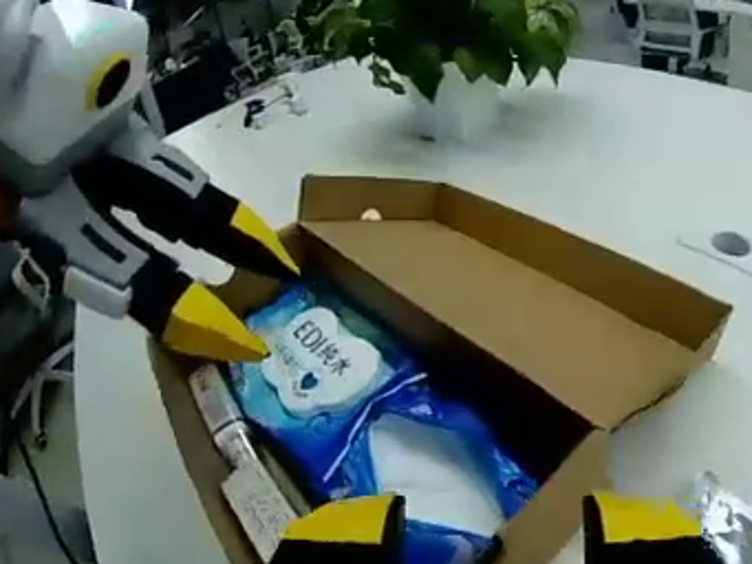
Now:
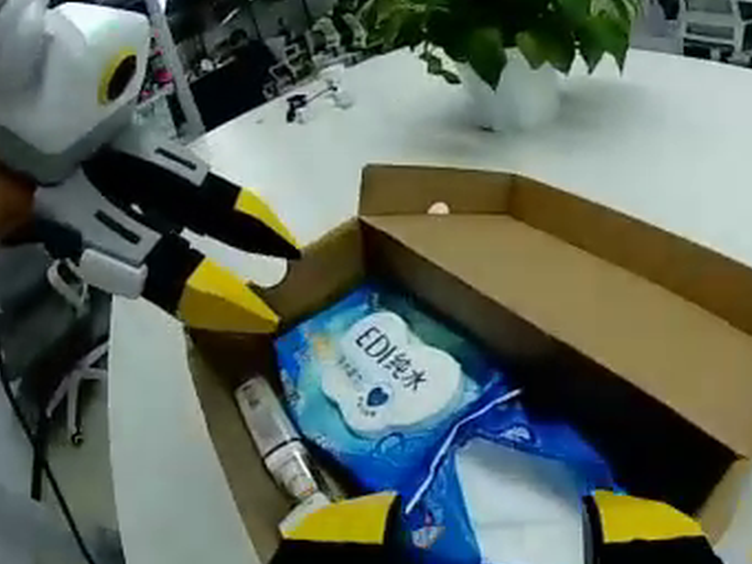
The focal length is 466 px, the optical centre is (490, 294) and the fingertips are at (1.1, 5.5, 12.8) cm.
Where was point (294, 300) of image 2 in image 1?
[241, 295]
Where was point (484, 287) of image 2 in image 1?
[400, 287]
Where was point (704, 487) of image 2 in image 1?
[562, 453]
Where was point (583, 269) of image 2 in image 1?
[492, 269]
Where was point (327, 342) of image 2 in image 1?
[269, 334]
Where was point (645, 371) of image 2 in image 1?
[529, 357]
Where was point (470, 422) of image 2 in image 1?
[382, 400]
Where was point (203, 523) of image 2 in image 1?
[159, 494]
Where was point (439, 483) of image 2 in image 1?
[355, 452]
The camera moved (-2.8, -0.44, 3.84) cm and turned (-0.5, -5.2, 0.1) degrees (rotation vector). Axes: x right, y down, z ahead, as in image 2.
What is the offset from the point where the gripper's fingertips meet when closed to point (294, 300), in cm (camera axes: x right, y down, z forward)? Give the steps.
Same point in image 1: (241, 295)
Lens distortion: too large to triangulate
Depth: about 31.4 cm
Right of the camera: about -14.1 cm
Down from the camera: about 0.5 cm
Offset = (right, down, depth) - fingertips = (-14.1, 0.5, 31.4) - (1.1, 5.5, 12.8) = (-15.2, -5.0, 18.6) cm
Between the fingers? no
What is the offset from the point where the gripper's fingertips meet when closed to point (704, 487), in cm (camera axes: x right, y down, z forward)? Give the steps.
Same point in image 1: (562, 453)
Lens distortion: too large to triangulate
Depth: about 15.5 cm
Right of the camera: about 8.3 cm
Down from the camera: about 7.5 cm
Offset = (right, down, depth) - fingertips = (8.3, 7.5, 15.5) - (1.1, 5.5, 12.8) = (7.2, 2.0, 2.7) cm
Between the fingers? no
